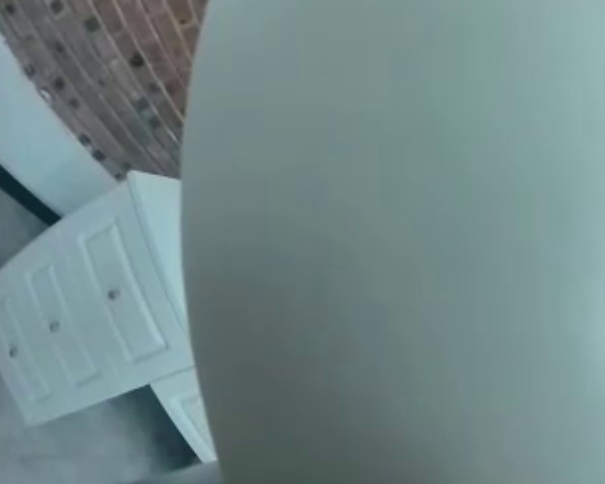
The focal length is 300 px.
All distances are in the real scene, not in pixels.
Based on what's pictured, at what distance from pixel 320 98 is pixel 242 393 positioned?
60 mm

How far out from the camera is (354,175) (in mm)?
52

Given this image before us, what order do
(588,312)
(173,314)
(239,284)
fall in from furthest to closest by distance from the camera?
(173,314), (239,284), (588,312)

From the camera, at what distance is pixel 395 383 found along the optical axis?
0.048 metres

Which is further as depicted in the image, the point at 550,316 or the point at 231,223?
the point at 231,223

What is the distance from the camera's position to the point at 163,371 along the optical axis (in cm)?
61.4

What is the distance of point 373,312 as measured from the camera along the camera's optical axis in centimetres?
5.0

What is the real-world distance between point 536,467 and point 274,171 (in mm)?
79

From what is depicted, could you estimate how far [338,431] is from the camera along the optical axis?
5.2cm

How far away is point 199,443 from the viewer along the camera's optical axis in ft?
2.033

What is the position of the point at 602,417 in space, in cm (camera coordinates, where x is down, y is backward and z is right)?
(3.6, -3.2, 5.6)

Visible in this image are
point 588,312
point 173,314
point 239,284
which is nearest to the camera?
point 588,312

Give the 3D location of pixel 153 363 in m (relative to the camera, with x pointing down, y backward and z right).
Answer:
(0.237, -0.616, -0.319)

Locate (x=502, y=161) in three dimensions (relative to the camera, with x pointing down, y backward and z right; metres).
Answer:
(-0.015, -0.043, 0.033)

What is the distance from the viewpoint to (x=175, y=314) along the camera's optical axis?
23.58 inches

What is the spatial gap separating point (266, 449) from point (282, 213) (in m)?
0.049

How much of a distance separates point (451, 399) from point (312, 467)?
1.30 inches

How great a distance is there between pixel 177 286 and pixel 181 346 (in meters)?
0.115

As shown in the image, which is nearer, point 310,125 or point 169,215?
point 310,125

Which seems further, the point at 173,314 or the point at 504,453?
the point at 173,314

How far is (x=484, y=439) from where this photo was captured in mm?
42

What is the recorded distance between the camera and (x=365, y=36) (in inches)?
2.11

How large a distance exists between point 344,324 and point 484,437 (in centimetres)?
3.5
